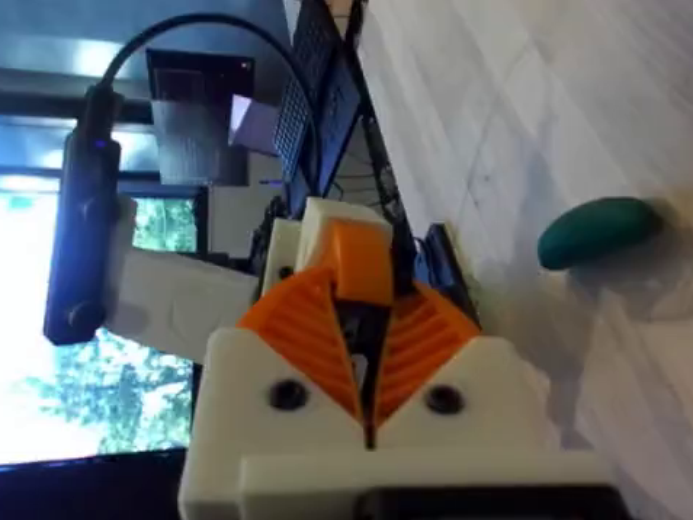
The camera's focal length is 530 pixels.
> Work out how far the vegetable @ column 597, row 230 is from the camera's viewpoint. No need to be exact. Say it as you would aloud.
Twenty-seven centimetres.
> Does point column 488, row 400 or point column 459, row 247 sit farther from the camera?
Point column 459, row 247.
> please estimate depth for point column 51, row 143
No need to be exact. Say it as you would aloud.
Two hundred seventy-nine centimetres.
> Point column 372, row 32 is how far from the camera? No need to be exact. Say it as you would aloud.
Seventy-six centimetres.
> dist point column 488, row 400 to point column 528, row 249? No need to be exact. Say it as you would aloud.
Twenty-seven centimetres.
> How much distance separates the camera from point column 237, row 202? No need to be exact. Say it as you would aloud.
Two hundred ninety-eight centimetres.
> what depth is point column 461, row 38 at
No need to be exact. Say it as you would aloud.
Forty-nine centimetres.
